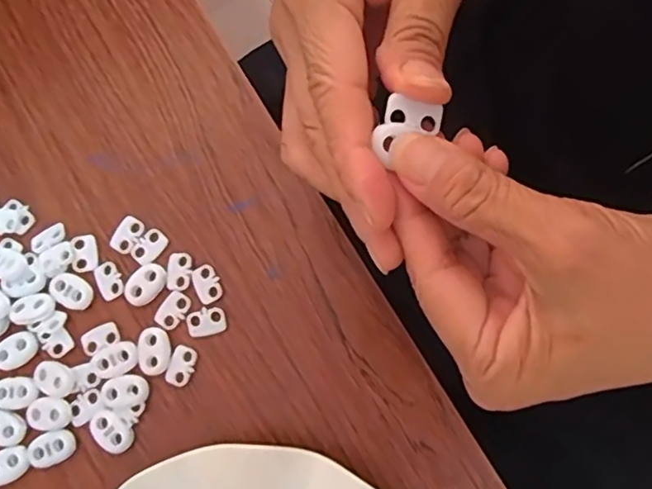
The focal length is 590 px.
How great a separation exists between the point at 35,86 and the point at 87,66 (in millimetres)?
32

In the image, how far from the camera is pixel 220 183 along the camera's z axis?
0.310 metres

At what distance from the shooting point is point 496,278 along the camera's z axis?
209 millimetres

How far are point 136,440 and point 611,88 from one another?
294mm

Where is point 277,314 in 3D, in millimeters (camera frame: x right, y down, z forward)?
(-24, 34, 293)

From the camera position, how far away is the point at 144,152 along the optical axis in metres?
0.317

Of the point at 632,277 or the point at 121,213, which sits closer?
the point at 632,277

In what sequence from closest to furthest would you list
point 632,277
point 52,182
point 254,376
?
point 632,277
point 254,376
point 52,182

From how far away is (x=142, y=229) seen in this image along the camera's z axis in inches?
12.15

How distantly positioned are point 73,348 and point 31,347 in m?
0.020

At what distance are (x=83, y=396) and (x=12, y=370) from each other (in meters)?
0.039

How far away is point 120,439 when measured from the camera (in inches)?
11.32

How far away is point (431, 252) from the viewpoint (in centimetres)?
18.8

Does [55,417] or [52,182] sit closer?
[55,417]

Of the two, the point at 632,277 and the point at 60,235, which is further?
the point at 60,235

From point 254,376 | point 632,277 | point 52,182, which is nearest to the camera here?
point 632,277

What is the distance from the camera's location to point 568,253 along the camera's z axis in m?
0.158

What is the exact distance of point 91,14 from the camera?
337mm

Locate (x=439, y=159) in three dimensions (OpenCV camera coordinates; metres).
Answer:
(0.035, -0.026, 0.181)

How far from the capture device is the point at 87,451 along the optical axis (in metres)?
0.292

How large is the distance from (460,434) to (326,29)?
0.188 metres

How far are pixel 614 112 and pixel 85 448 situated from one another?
1.029 feet

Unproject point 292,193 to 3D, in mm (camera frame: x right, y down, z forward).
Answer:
(-17, -26, 305)
